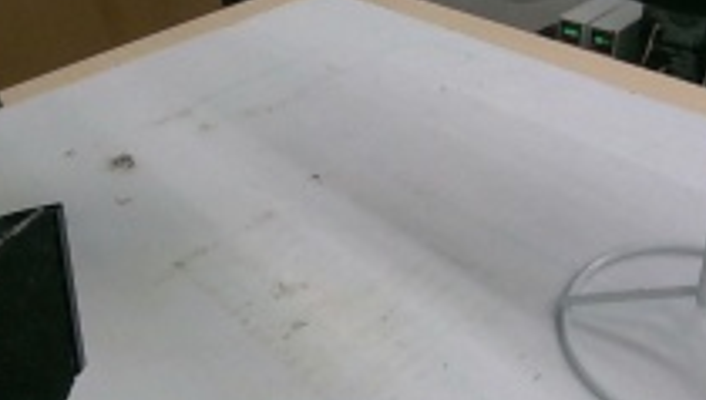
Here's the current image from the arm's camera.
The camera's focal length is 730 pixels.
What depth would a depth sensor at the camera report for the point at (626, 193) in centimetres? Number only. 46.3
What's the depth of the point at (643, 129) in this frame in centimetres? Number only. 52.3
Work out how far the point at (569, 297) is from the camera's viewpoint. (Unit: centimetres) Number only. 38.3
Does the point at (482, 1) lie farther from the camera than the point at (156, 347)? Write 1 for yes and 0 for no. 1
